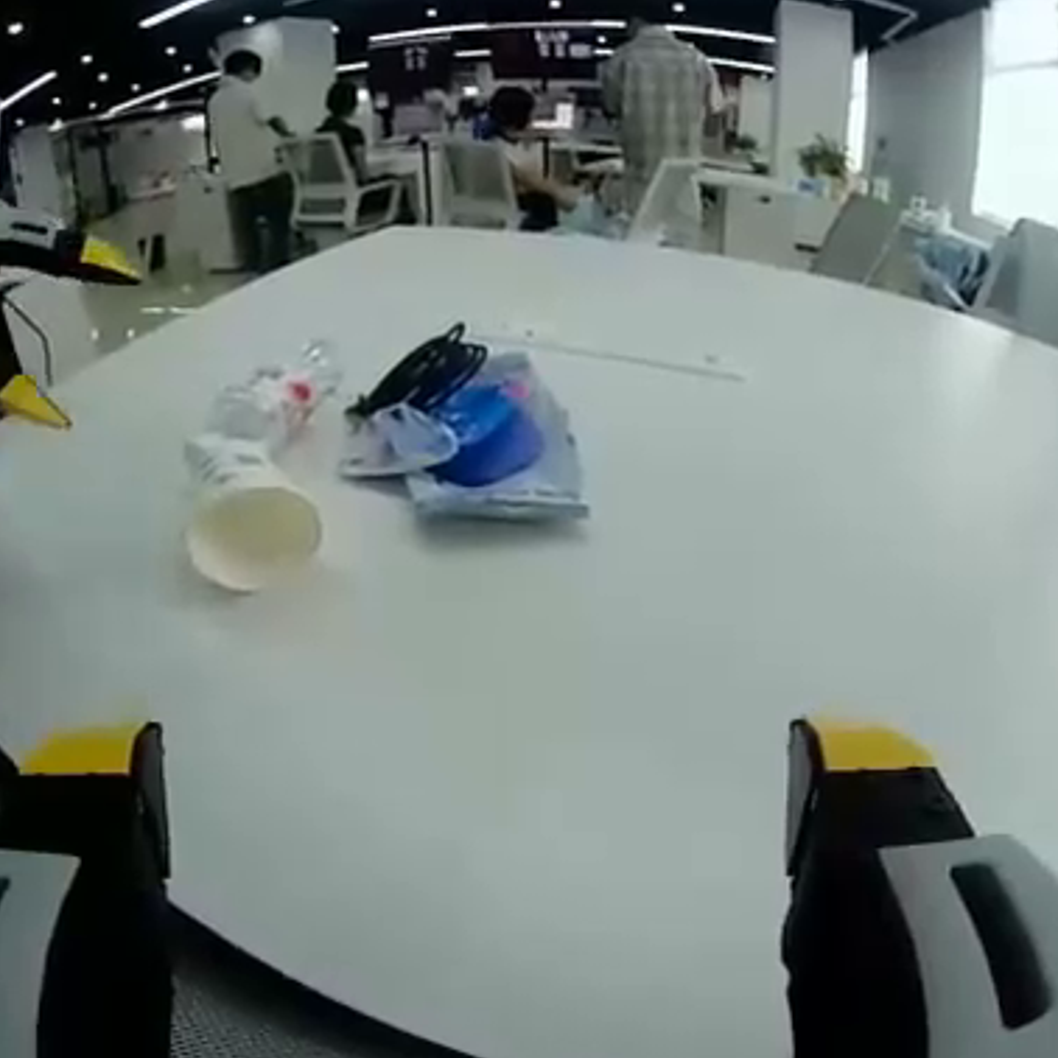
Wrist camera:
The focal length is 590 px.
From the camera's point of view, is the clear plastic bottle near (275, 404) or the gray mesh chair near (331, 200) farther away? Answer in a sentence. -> The farther one is the gray mesh chair.
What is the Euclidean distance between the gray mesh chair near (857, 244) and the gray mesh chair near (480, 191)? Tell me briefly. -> ~171.5 centimeters
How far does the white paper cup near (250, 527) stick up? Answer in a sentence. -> Its top is 6.0 centimeters up.
